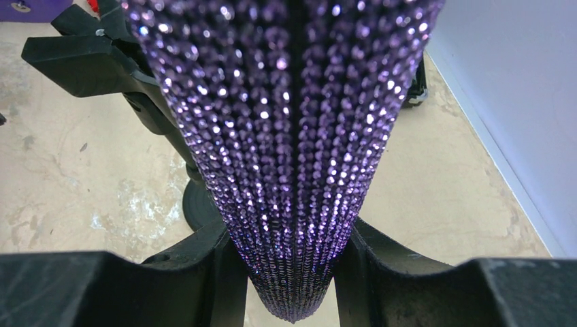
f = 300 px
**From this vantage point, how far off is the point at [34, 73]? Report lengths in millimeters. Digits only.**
452

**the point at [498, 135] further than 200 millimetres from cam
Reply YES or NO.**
YES

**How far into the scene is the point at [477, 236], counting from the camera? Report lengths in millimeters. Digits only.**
406

